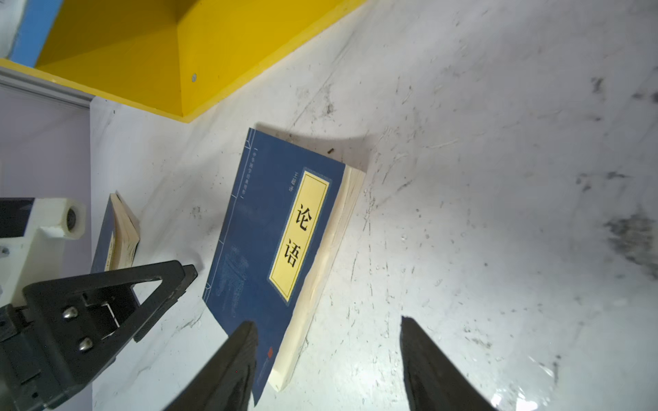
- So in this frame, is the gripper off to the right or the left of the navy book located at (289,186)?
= right
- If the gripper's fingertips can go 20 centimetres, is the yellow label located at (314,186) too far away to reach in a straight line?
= no
